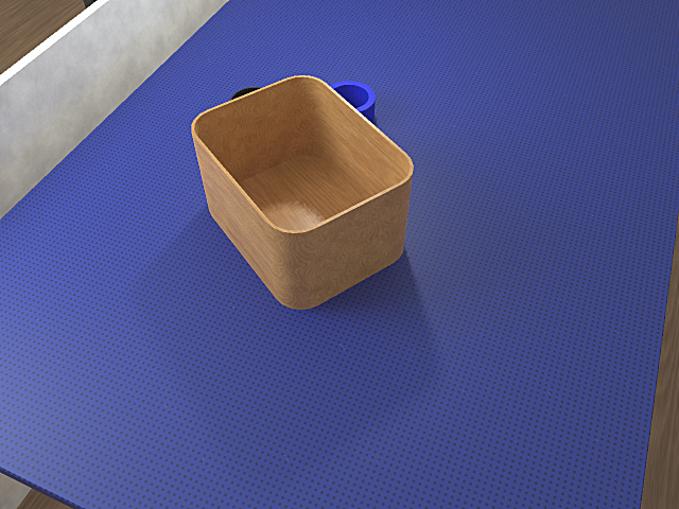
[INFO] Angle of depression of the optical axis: 50 deg
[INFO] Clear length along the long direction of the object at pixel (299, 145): 29.5 centimeters
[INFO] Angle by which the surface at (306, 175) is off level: 0 deg
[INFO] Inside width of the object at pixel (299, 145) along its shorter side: 22.8 centimeters
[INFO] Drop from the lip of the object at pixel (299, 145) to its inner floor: 17.0 centimeters
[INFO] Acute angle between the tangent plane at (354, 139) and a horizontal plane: 90 deg
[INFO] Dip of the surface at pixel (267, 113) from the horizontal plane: 90 deg
